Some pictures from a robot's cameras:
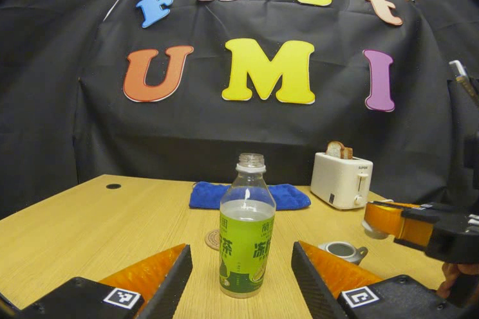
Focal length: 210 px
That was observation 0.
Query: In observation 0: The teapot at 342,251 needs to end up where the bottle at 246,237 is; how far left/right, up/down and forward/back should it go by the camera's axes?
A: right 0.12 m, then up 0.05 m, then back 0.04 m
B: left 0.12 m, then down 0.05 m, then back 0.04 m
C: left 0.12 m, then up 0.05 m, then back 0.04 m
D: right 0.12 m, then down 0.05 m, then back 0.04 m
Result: C
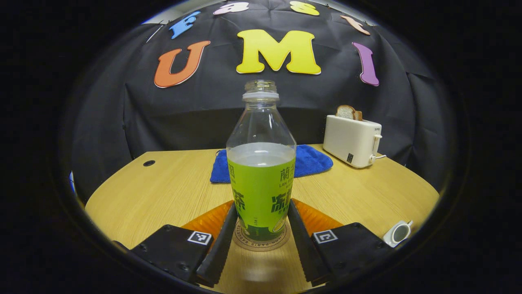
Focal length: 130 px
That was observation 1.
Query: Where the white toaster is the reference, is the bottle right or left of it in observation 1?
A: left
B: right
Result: A
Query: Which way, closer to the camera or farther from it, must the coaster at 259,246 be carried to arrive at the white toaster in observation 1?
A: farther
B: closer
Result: A
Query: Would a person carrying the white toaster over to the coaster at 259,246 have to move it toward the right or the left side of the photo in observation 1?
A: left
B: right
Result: A
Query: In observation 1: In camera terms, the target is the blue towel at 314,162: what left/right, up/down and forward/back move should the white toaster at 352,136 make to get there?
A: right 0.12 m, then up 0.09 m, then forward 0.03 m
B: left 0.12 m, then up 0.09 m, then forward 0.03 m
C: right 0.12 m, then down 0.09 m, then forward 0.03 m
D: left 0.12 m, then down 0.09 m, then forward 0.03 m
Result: D
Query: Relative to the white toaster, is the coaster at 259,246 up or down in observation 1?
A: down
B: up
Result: A
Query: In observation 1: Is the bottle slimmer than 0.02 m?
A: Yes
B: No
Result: B
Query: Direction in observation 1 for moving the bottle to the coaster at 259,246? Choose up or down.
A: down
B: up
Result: A
